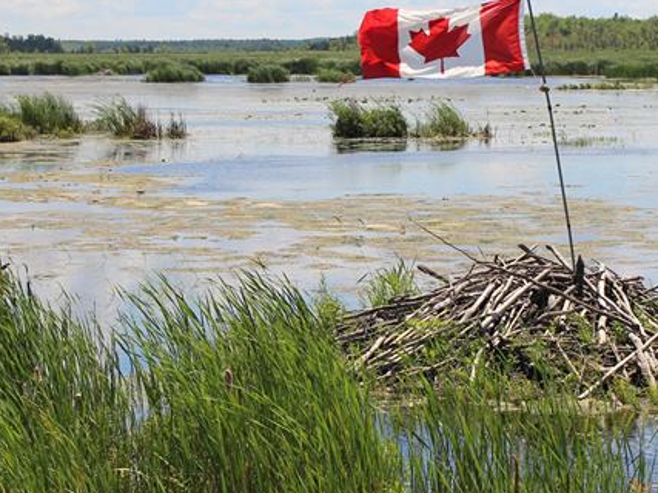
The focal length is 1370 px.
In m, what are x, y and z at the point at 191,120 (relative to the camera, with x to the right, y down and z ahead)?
(-4.12, -3.80, 41.89)

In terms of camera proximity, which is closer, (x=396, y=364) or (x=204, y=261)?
(x=396, y=364)

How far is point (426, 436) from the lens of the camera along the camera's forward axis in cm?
799

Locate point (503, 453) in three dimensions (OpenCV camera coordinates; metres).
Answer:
(0.68, 0.81, 5.36)

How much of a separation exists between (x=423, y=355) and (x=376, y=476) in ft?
11.9

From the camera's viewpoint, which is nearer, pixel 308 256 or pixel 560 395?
pixel 560 395

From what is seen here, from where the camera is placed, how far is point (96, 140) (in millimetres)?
34678

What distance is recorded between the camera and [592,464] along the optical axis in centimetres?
524

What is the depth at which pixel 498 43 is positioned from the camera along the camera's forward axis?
10.0 metres

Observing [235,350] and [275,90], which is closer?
[235,350]

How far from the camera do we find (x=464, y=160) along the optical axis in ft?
94.0

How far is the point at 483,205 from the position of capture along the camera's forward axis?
20401 millimetres

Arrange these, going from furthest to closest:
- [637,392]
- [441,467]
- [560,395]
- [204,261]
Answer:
1. [204,261]
2. [637,392]
3. [560,395]
4. [441,467]

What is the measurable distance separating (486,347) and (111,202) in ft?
44.5

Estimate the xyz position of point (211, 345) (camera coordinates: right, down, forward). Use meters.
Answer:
(-0.64, 0.55, 7.71)

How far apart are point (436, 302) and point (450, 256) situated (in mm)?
5103

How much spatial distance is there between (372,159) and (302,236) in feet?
38.8

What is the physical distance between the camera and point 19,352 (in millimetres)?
7560

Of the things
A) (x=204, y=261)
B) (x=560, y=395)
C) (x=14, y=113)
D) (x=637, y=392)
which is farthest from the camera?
(x=14, y=113)

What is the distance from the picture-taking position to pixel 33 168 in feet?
89.7

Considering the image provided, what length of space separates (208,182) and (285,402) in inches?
734

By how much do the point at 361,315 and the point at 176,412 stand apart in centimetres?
425

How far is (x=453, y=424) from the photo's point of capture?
562 cm
